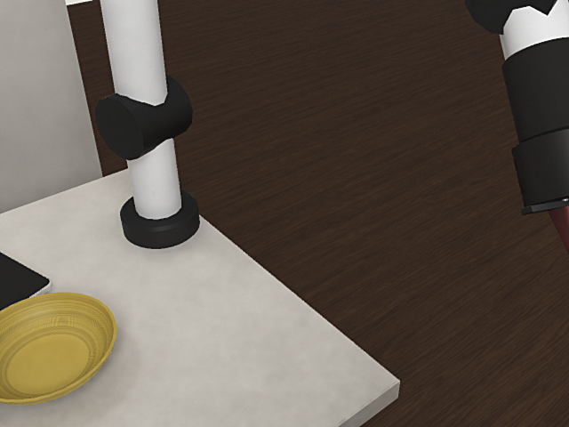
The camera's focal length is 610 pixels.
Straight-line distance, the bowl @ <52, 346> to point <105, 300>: 3.3 inches.
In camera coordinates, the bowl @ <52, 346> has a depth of 25.3 inches.
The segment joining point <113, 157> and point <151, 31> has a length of 89.3 inches.
